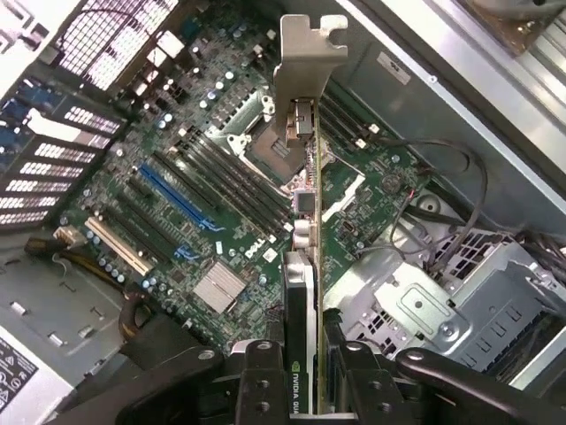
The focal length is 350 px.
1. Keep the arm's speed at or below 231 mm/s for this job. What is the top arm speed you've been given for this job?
The top arm speed is 231 mm/s.
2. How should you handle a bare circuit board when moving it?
Gently, by its edges
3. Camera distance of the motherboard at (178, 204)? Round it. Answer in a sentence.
The z-distance from the camera to the motherboard at (178, 204) is 38cm.
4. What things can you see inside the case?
I can see a green motherboard, a blue slot, black slots, a silver heatsink, cables and metal case panels, along with a card and my gripper.
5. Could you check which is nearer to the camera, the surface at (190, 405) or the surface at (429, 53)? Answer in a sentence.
Measured from the camera, the closer of the surface at (190, 405) and the surface at (429, 53) is the surface at (190, 405).
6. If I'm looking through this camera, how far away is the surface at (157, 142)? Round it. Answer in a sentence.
The camera is separated from the surface at (157, 142) by 38cm.
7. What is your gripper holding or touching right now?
A graphics card
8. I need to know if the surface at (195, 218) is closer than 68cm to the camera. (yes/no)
yes
